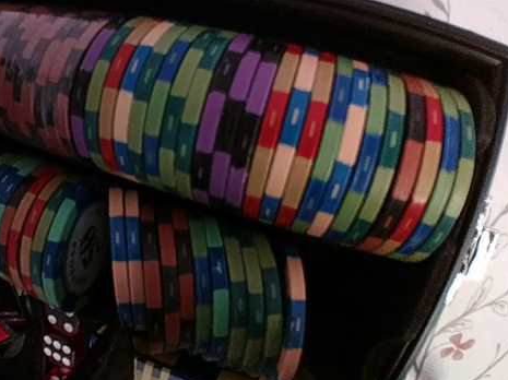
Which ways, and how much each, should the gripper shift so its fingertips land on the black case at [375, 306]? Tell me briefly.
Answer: It needs 40 mm to the right, 21 mm up and 9 mm back.
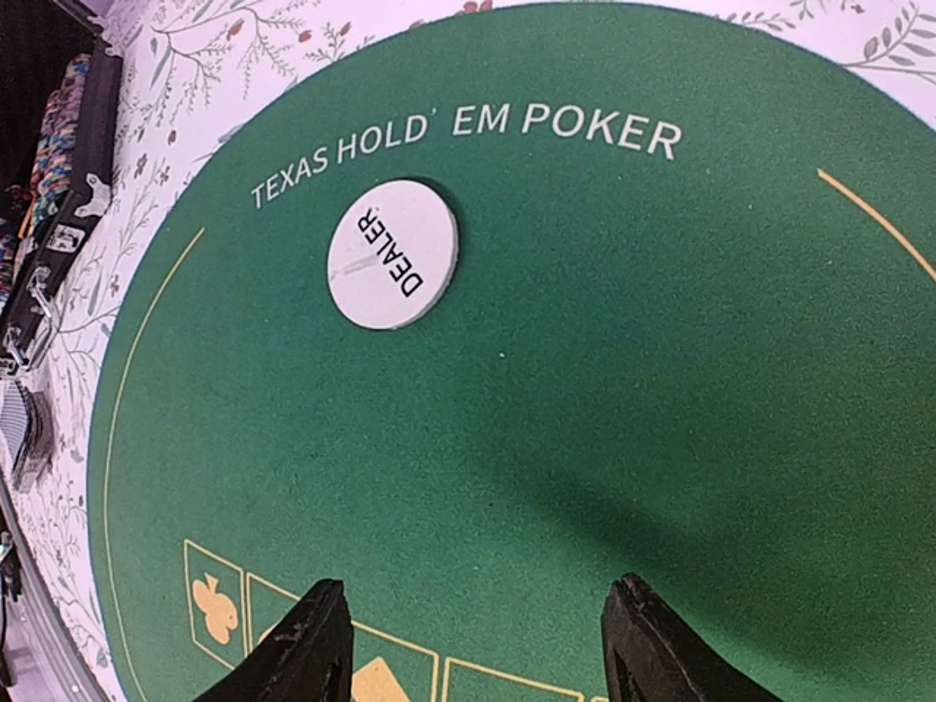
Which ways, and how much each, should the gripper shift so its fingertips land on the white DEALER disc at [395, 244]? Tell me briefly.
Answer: It needs 24 mm to the left, 53 mm up and 84 mm forward.
